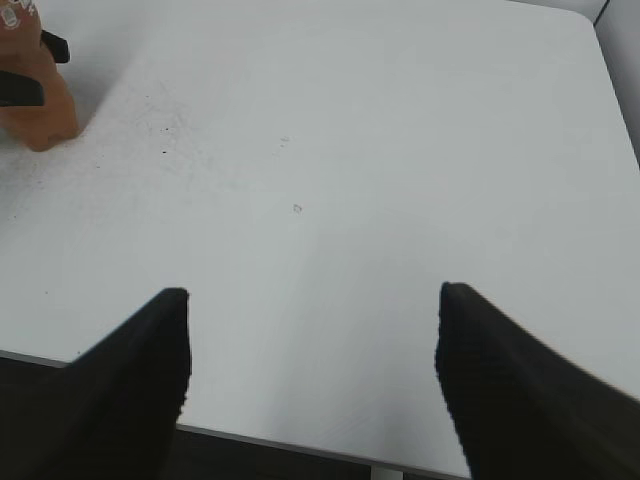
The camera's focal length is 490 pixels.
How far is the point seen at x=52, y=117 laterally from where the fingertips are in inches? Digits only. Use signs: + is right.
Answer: -8.5
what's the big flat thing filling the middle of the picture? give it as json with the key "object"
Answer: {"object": "table"}
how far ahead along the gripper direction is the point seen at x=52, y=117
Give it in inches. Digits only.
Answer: 12.6
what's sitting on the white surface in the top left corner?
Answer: an orange-brown object with black parts by it
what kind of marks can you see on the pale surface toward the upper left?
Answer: small dark specks and scuffs
